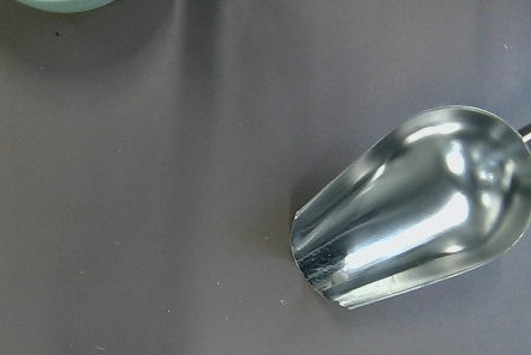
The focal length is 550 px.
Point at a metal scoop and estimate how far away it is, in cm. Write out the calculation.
Pixel: (418, 210)
Opposite edges: (430, 110), (481, 265)
Span in the image = √((481 − 430)² + (265 − 110)²) = 163 px
Actual span ≈ 9.7 cm
Depth = focal length × actual span / span in the image = 550 × 9.7 / 163 = 32.7 cm
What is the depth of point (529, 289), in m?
0.36
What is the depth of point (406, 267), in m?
0.34
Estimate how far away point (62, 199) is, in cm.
36.8
